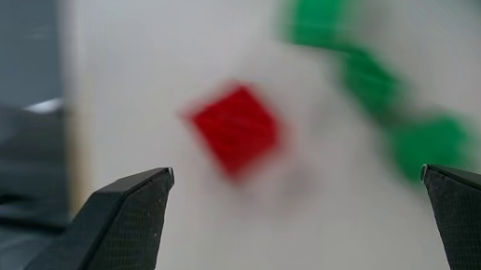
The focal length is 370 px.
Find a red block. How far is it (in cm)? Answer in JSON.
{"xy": [237, 128], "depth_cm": 15.8}
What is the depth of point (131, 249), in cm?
7.3
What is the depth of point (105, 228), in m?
0.06
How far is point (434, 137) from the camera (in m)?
0.16
